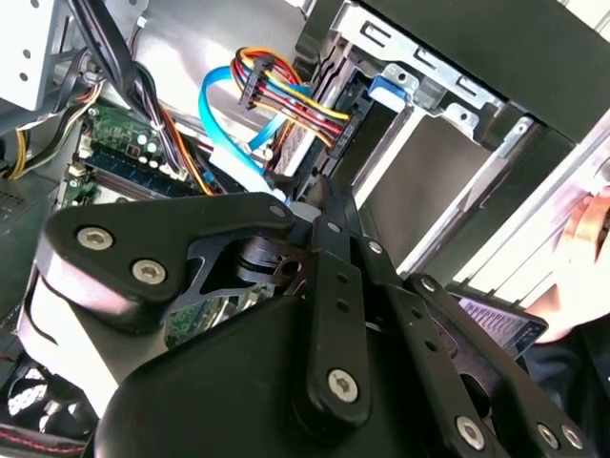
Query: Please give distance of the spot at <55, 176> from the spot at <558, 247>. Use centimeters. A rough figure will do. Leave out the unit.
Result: 51
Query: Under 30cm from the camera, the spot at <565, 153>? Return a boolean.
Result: True
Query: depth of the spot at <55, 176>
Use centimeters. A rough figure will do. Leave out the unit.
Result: 35
